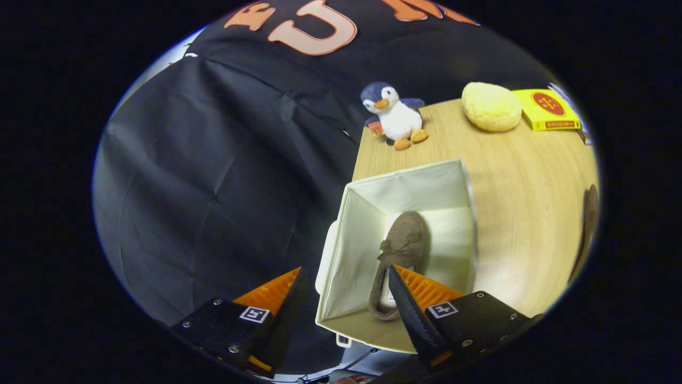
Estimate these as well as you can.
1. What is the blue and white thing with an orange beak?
A plush penguin toy
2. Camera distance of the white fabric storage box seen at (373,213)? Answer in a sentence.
The white fabric storage box seen at (373,213) sits about 33.1 cm away.
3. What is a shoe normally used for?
It is worn to cover and protect the foot.
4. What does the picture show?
A gripper with two orange-tipped fingers reaches toward a brown shoe in a pale bin, with a few other items on a wooden table.
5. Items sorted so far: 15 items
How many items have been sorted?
15 items
